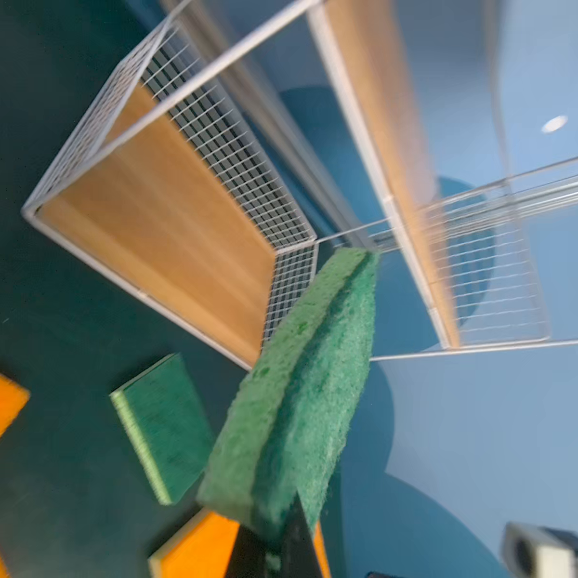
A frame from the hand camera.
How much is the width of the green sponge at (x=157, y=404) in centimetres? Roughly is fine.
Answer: 7
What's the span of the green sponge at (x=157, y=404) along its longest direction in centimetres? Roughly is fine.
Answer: 12
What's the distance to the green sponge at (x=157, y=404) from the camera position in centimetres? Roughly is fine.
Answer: 29
